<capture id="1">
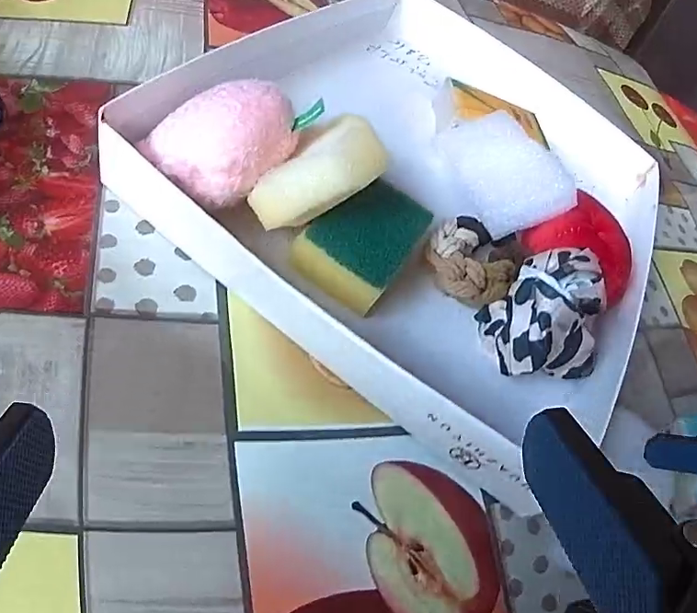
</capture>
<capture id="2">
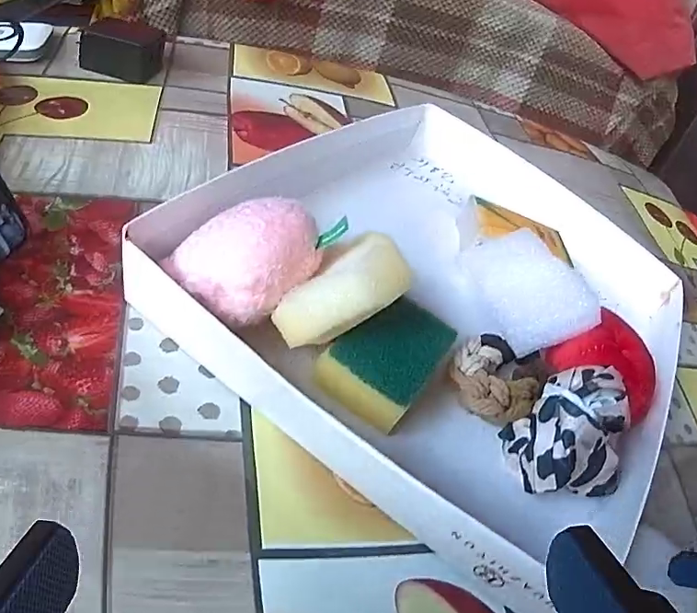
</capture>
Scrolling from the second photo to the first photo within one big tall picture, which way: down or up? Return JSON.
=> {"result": "down"}
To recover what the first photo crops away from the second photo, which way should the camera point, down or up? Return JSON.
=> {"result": "up"}
